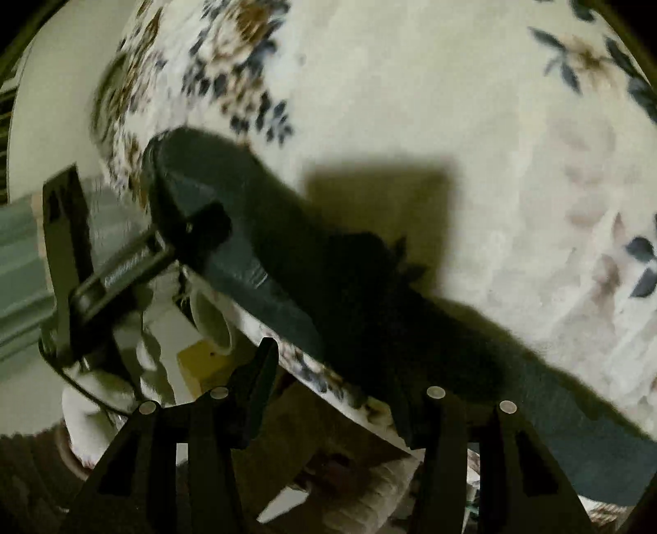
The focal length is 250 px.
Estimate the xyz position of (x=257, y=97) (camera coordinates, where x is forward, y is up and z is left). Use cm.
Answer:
(13.3, 12.1, 4.6)

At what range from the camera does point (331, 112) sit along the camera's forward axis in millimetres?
112

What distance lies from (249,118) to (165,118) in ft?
0.53

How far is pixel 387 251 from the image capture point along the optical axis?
0.435 ft

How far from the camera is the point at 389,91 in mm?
93

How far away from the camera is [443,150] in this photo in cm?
9.2

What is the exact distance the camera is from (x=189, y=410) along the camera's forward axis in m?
0.07

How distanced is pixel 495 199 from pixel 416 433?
0.10 m

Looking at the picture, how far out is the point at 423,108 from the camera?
3.48 inches

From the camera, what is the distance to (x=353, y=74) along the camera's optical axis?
3.82 inches

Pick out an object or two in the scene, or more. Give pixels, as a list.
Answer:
- jeans (288, 246)

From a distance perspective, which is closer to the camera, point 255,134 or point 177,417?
point 177,417

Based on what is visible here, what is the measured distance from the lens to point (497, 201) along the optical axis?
0.284 ft

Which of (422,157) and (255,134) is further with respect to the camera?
(255,134)

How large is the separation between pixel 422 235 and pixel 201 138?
0.19 m

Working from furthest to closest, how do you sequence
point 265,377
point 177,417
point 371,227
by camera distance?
point 371,227, point 265,377, point 177,417

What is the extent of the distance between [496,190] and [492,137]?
0.02 m

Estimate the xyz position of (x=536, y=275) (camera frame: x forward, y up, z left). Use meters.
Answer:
(0.086, 0.001, -0.096)
